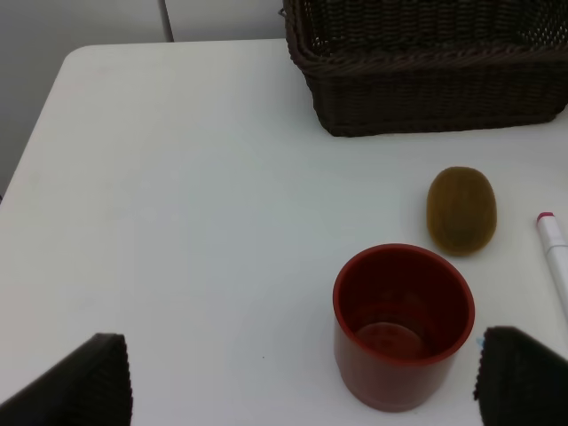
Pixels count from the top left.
### left or right to line up w/ the cup at pixel 404,324?
Right.

### Which way must you shift to be aligned with the kiwi at pixel 461,210: left or right?
Right.

### Tool tip moves 0.35 metres along its heading. Still short of the cup at pixel 404,324 afterwards? Reply YES or NO.
NO.

